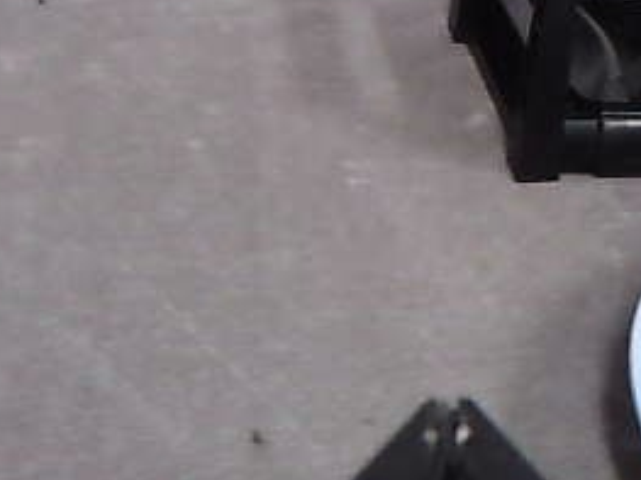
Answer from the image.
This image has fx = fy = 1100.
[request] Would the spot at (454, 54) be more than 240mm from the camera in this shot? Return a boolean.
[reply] True
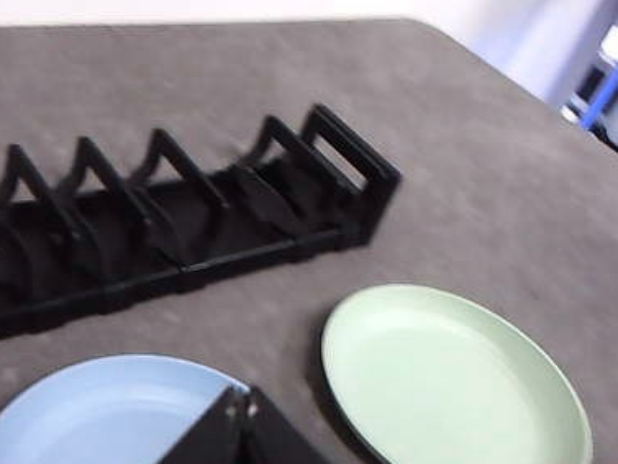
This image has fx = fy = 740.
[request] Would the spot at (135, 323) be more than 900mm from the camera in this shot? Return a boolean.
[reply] False
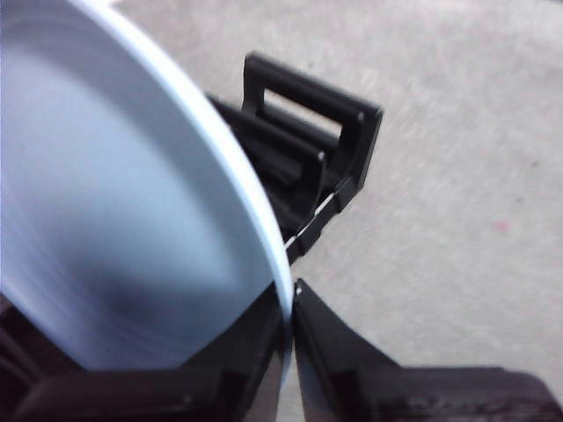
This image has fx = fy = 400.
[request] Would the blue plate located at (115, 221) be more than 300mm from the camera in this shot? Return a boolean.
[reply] False
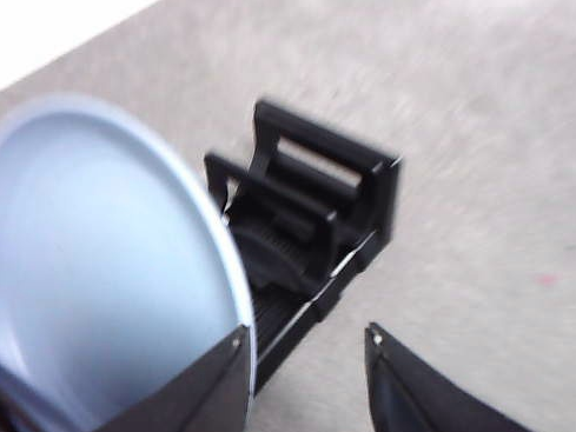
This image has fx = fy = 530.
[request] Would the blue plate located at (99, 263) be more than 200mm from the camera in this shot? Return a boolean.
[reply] True
